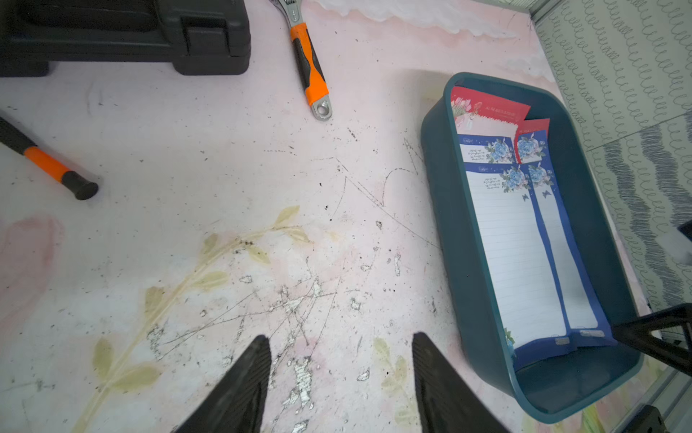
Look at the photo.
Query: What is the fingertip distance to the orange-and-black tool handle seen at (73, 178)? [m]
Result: About 0.237 metres from the orange-and-black tool handle seen at (73, 178).
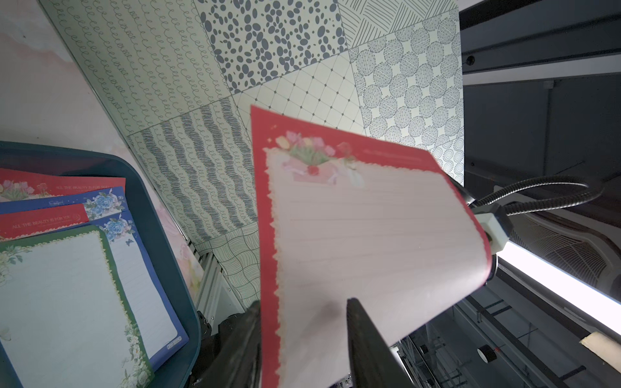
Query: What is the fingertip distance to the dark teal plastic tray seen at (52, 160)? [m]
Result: About 0.377 metres from the dark teal plastic tray seen at (52, 160).
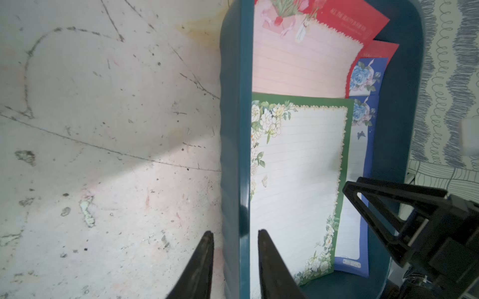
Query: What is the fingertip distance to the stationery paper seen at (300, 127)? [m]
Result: About 0.142 metres from the stationery paper seen at (300, 127).
